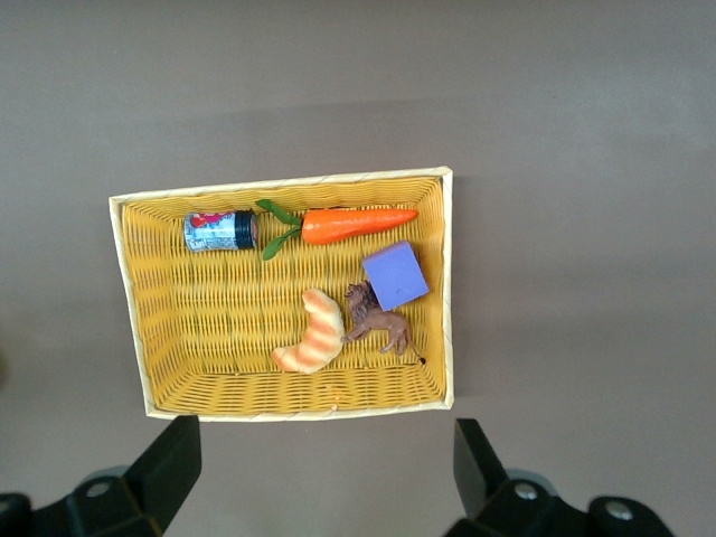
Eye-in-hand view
Q1. Using the yellow basket seen at (209,312) as the anchor, say whether the striped croissant toy is right or left of it in the image.
A1. right

Q2. Is the yellow basket seen at (209,312) small enough across to fit between gripper fingers set to 0.2 metres? (yes/no)
A2. No

